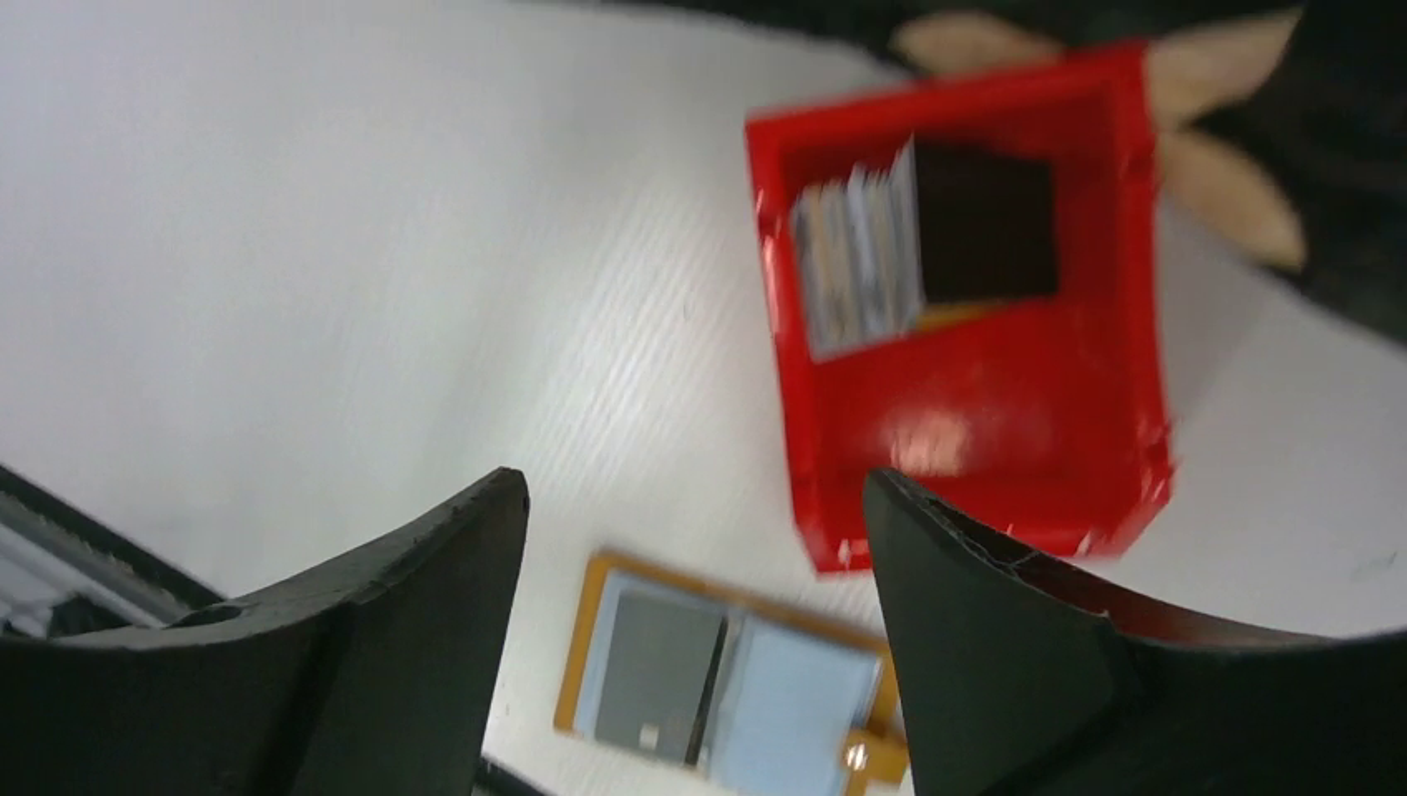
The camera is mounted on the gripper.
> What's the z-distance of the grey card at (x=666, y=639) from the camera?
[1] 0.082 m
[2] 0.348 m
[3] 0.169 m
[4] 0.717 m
[2]
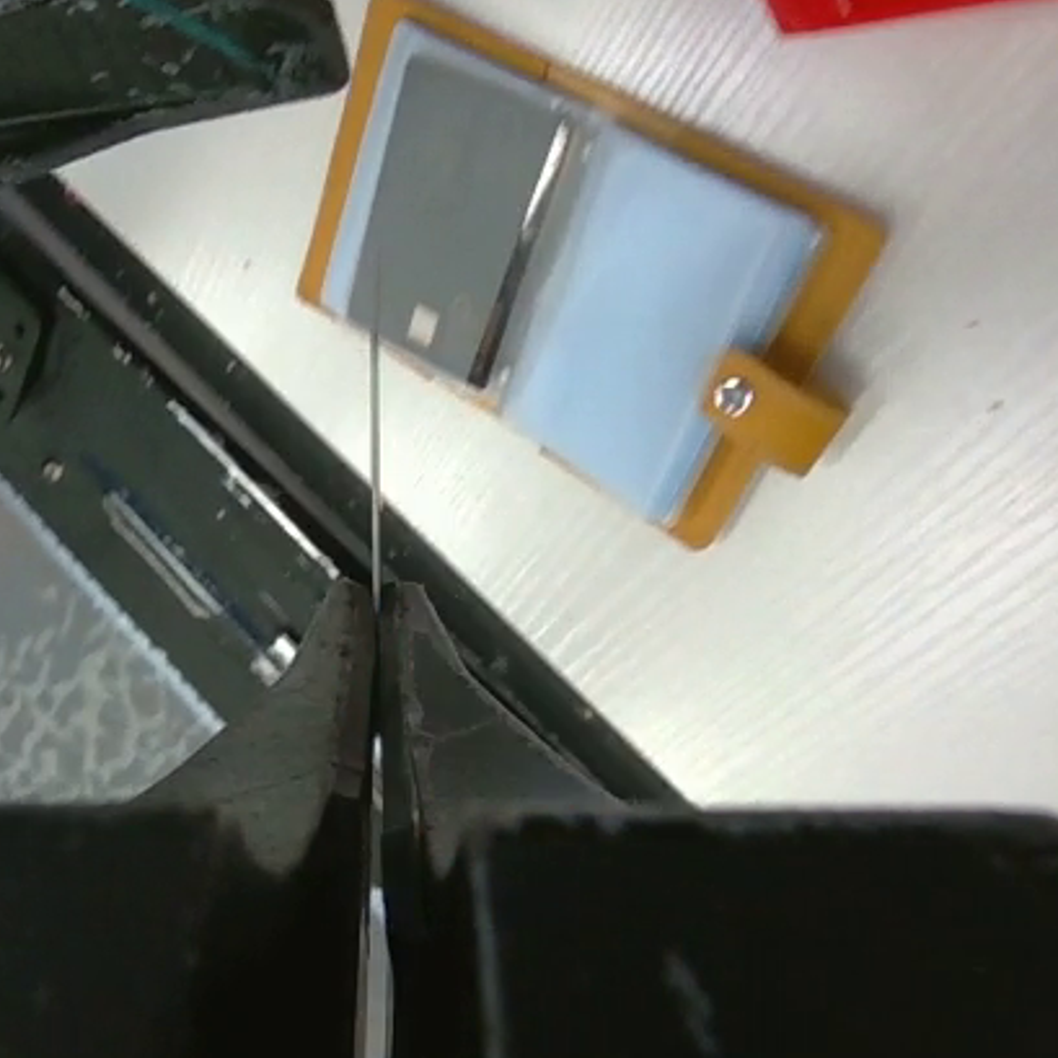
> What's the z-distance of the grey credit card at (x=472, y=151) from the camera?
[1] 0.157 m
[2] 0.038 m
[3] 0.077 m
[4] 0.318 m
[4]
